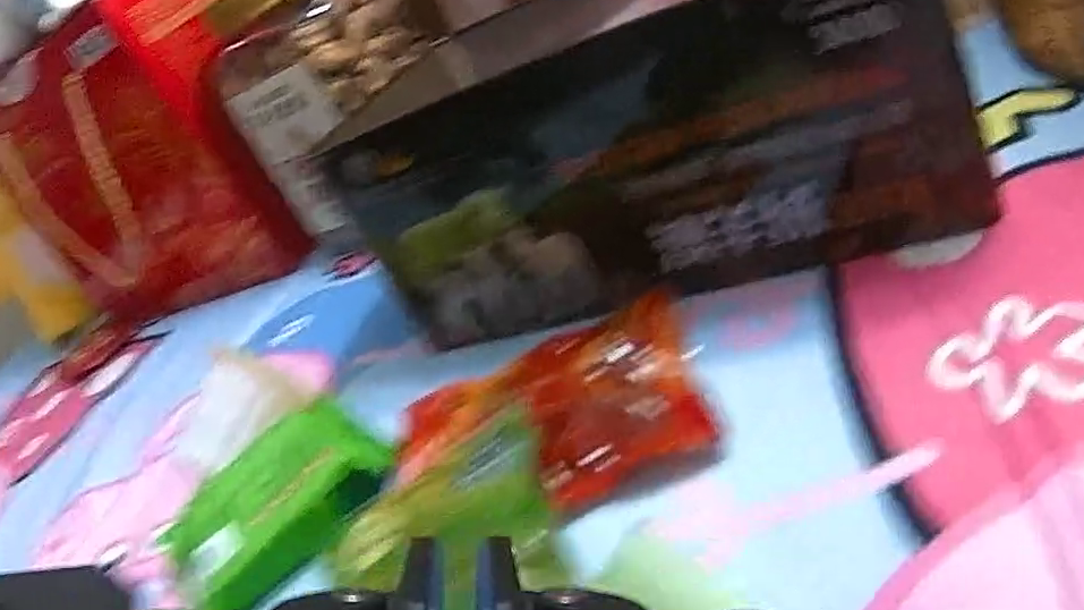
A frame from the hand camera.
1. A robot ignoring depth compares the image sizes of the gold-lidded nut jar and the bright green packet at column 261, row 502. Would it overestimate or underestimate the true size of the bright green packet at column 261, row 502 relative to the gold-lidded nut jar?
Overestimate
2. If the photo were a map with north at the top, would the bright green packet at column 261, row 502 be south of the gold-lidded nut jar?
Yes
